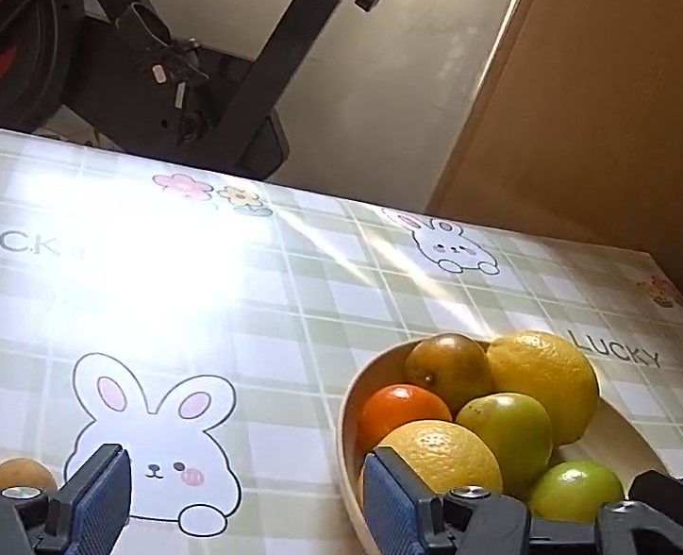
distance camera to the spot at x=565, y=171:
68cm
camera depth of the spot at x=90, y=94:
111cm
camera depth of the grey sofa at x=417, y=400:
not in the image
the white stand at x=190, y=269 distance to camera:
no white stand in this image
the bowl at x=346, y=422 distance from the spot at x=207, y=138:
87cm
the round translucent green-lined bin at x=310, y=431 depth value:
no round translucent green-lined bin visible
